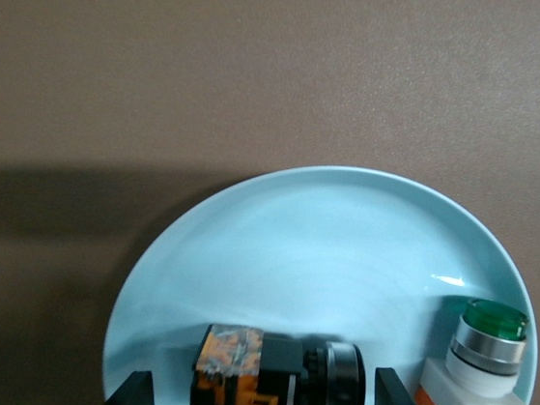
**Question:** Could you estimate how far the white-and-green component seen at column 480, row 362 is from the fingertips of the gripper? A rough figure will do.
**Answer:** About 9 cm

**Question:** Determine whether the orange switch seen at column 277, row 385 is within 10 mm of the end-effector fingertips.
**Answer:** No

